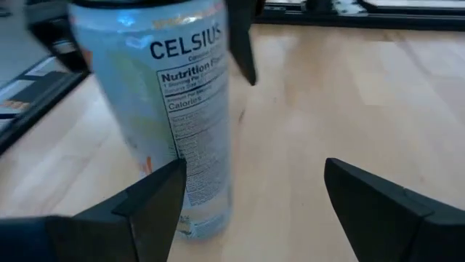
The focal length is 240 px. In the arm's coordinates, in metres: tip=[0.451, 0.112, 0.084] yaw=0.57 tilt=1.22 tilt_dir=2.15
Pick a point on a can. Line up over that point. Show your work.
Can: at (160, 116)
Where the gripper would land: (249, 250)
Gap right in the picture ~ -0.039 m
Gap up in the picture ~ 0.007 m
Picture right, in the arm's axes = (cos(yaw), sin(yaw)) = (cos(0.57), sin(0.57)) = (0.842, 0.540)
Picture up, in the arm's axes = (-sin(yaw), cos(yaw)) = (-0.540, 0.842)
Move = gap right * picture right + gap up * picture up = -0.039 * (0.842, 0.540) + 0.007 * (-0.540, 0.842) = (-0.037, -0.015) m
Goal = tip + move = (0.451, 0.112) + (-0.037, -0.015) = (0.414, 0.097) m
Distance to move = sqrt((-0.037)**2 + (-0.015)**2) = 0.040 m
Lined up to begin with (within 0.02 m)? 0.040 >= 0.02, so no
